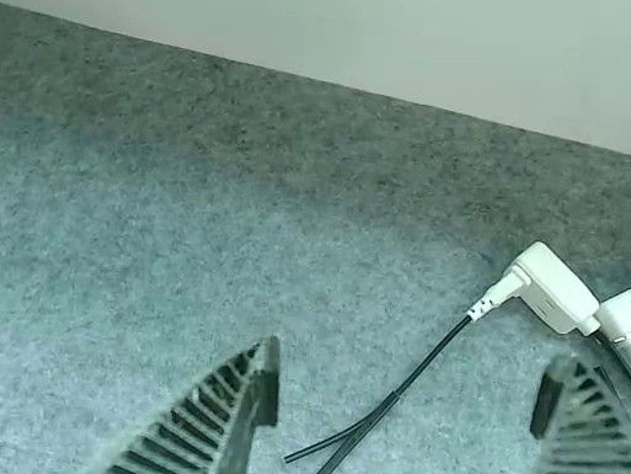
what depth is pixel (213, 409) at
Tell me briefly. The depth is 0.101 m.
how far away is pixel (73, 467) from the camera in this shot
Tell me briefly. Roughly 0.293 m from the viewpoint.
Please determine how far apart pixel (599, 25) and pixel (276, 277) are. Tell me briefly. They're about 0.230 m apart.
